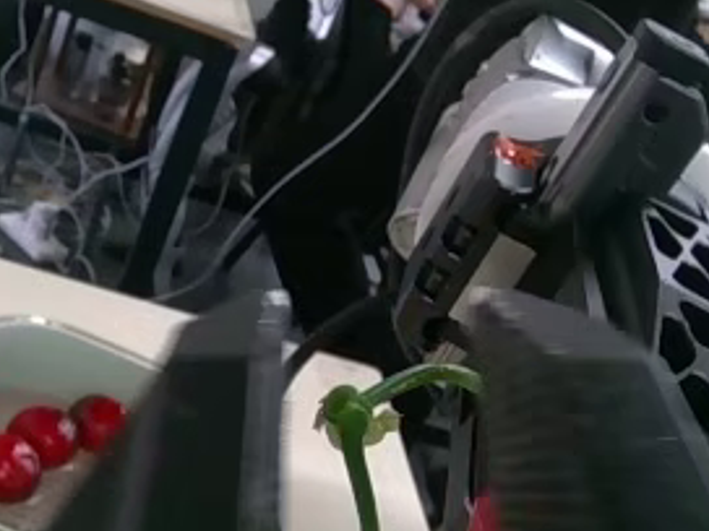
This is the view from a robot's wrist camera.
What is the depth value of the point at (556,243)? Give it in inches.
6.7 in
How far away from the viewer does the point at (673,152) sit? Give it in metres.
0.169 m
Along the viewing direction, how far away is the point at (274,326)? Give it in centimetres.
8.8 cm
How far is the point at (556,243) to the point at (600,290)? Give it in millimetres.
10 mm
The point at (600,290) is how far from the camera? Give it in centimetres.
16.7 cm
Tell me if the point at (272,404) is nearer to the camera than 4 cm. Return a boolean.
false
